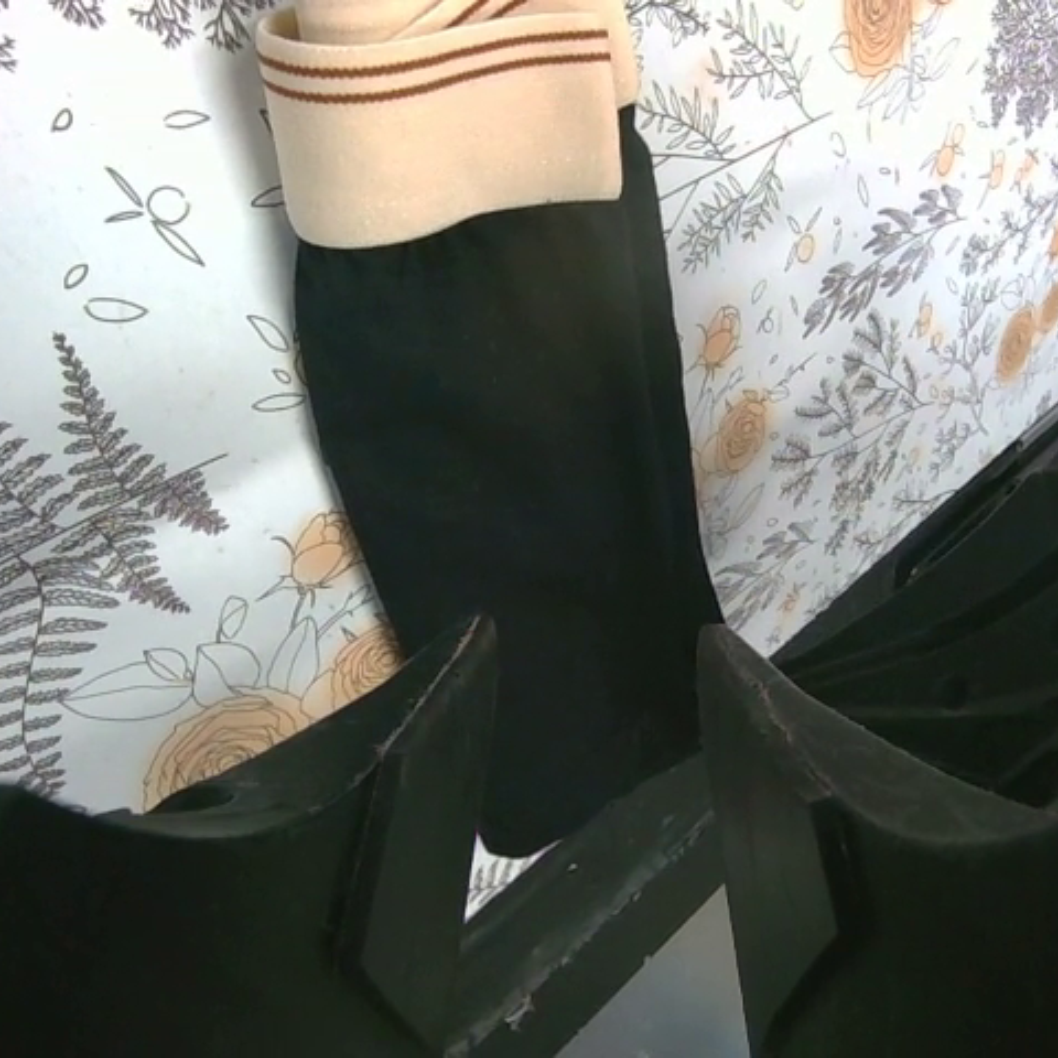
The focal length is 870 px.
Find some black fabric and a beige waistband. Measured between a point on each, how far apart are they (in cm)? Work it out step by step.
Black fabric: pixel (494, 369), depth ≈ 18.9 cm
Beige waistband: pixel (426, 115), depth ≈ 15.3 cm
Gap in the image plane ≈ 3.9 cm
Depth gap = 18.9 - 15.3 = 3.6 cm
Distance = sqrt(gap in the image plane^2 + depth gap^2) = sqrt(3.9^2 + 3.6^2) = 5.3 cm
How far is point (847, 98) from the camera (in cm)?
27.3
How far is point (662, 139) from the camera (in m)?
0.227
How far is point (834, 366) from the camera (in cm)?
32.5
